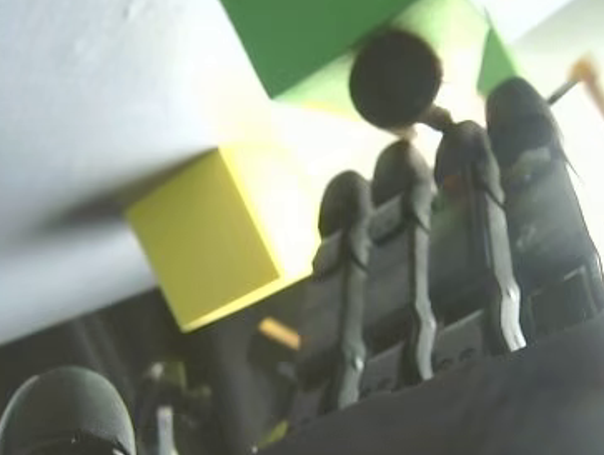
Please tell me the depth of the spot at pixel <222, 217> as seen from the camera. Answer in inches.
approximately 16.4 inches
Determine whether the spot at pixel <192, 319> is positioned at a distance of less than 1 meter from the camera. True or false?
true
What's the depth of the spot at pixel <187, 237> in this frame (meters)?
approximately 0.432 meters
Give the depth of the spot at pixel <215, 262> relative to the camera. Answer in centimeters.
approximately 42.3 centimeters
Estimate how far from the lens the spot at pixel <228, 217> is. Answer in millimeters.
approximately 415 millimeters
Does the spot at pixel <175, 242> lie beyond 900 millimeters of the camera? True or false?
false
